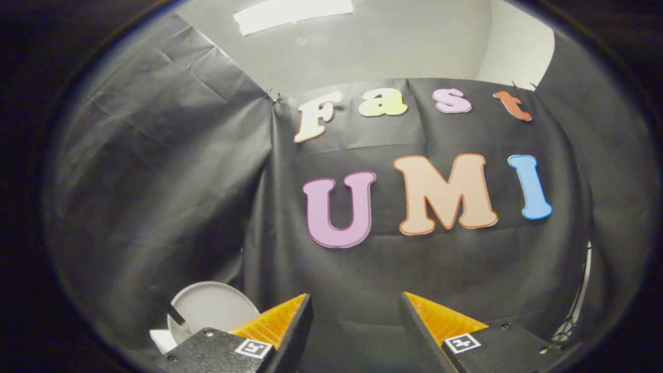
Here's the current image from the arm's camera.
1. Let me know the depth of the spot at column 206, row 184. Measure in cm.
That's 68.7 cm.
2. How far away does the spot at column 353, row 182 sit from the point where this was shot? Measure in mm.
About 752 mm.
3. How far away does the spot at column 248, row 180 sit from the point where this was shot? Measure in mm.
873 mm from the camera.
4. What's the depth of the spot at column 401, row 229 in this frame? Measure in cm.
The camera is 59.7 cm from the spot at column 401, row 229.
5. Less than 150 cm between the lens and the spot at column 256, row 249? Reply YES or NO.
YES
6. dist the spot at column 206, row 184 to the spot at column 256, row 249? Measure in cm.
Somewhere around 36.2 cm.
